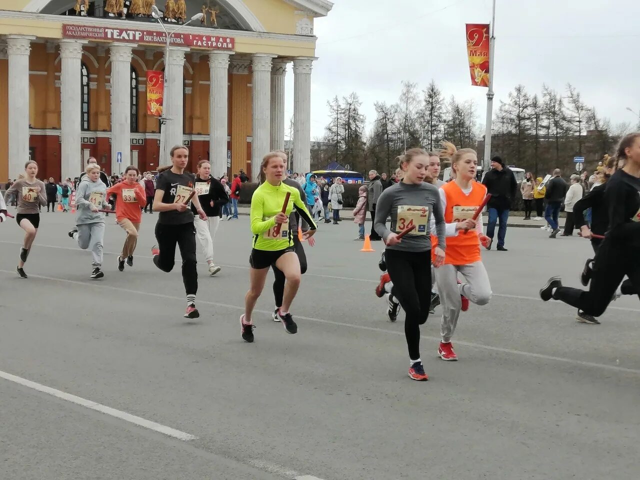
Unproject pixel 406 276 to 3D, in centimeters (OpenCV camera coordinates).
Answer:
(66, 28, 743)

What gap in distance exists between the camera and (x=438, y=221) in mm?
7762

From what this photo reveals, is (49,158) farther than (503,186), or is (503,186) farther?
(49,158)

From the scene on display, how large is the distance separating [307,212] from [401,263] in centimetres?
197

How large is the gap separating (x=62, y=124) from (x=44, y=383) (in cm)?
5730

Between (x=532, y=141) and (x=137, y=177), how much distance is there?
53897mm

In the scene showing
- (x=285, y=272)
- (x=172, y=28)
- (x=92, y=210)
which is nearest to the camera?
(x=285, y=272)

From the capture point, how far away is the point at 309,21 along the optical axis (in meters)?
66.3

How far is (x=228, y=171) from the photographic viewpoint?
7000cm

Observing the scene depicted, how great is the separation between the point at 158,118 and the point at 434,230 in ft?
179

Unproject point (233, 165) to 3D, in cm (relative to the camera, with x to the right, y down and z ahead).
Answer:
(-643, -554, 7162)

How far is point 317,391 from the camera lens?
22.8 ft

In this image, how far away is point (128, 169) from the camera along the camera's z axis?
16797 mm

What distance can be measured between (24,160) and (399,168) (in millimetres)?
55767

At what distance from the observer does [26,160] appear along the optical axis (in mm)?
61438

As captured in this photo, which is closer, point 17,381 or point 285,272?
point 17,381

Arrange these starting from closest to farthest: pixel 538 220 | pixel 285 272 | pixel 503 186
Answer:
pixel 285 272 < pixel 503 186 < pixel 538 220

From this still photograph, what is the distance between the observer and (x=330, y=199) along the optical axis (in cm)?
3666

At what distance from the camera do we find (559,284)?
27.0 ft

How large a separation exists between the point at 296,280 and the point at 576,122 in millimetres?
61983

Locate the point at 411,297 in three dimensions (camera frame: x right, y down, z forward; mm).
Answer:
(690, 436, 7309)

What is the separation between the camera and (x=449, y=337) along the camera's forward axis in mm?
8117

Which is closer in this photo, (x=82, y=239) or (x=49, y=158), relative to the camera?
(x=82, y=239)
